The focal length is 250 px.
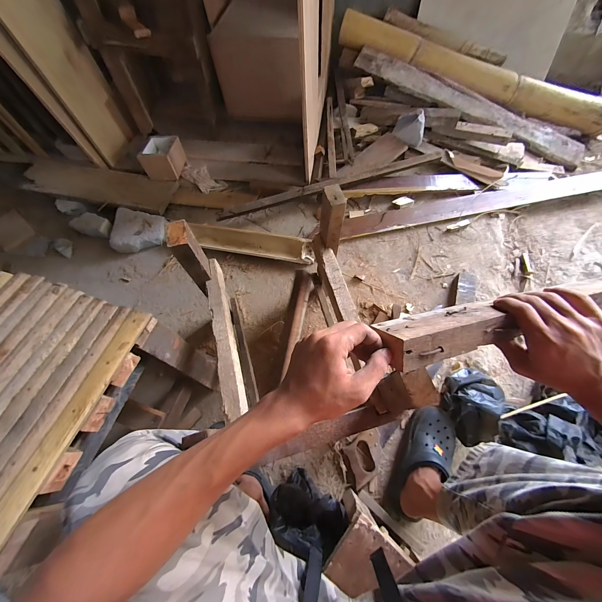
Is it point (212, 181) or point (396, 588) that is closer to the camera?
point (396, 588)

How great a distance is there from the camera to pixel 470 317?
1.004 feet

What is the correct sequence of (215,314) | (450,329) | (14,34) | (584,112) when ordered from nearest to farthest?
(450,329) < (215,314) < (14,34) < (584,112)

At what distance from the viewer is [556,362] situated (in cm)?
28.0

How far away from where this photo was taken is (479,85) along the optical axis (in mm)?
1136

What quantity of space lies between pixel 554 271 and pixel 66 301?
1.442 meters

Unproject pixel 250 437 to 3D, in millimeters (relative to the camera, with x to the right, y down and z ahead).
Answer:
(-47, 126, 236)

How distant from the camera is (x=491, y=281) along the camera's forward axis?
2.949 feet

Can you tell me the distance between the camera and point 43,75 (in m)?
0.898

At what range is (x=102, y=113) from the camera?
3.552ft

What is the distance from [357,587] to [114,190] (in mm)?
1519

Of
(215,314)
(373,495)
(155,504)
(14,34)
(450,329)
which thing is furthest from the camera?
(14,34)

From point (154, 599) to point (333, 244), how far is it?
0.624m

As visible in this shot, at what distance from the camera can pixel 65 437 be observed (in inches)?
14.45

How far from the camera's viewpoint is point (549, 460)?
414 mm

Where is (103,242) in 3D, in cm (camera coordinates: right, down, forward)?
(-82.6, -24.5, 106.5)

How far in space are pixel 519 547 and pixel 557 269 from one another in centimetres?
100.1

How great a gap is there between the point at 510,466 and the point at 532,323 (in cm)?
33.4

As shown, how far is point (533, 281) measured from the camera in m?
0.906

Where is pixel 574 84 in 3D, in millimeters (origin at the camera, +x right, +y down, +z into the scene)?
(1328, -1055, 1240)

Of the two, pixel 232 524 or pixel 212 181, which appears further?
pixel 212 181

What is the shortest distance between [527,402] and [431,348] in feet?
2.557

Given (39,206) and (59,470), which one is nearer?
(59,470)
